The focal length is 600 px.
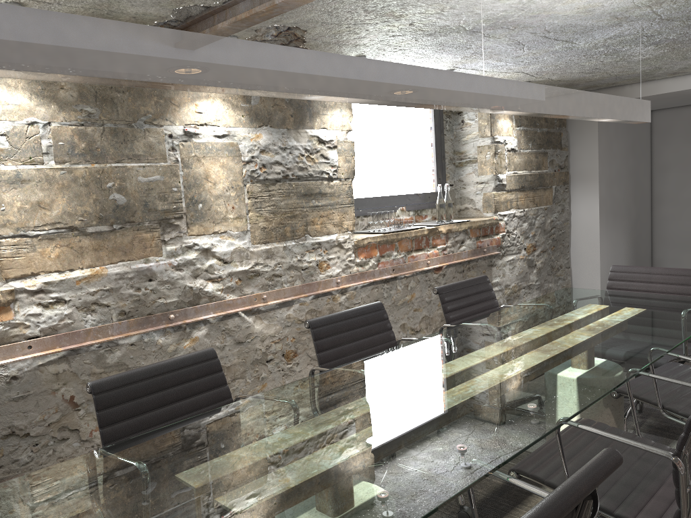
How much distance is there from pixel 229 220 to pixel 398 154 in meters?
1.93

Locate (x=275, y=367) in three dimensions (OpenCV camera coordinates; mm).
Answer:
(-397, 619, 3400)

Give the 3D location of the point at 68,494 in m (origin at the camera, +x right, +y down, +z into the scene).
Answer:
(-0.66, 0.56, 1.42)

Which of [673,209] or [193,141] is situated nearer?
[193,141]

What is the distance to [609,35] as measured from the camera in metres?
3.38

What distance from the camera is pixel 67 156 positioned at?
2578 millimetres

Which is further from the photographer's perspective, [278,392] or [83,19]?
[278,392]

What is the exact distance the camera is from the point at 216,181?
10.1ft

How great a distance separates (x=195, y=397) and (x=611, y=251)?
4985mm

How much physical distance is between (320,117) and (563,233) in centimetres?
320

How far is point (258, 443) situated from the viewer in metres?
1.64

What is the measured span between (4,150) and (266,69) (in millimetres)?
1539

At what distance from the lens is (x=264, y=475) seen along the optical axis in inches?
56.9

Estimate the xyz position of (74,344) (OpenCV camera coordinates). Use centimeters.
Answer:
(-117, 37, 259)

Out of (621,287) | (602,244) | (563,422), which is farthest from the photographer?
(602,244)

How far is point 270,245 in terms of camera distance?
11.0 feet

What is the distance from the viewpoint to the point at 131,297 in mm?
2786

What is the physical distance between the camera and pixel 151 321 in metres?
2.84

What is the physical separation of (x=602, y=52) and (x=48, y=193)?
339 centimetres

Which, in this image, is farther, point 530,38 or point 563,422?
point 530,38

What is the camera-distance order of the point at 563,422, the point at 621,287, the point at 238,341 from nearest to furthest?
the point at 563,422
the point at 238,341
the point at 621,287

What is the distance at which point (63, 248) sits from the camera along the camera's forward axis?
2579 mm

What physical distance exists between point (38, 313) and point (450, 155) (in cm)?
357
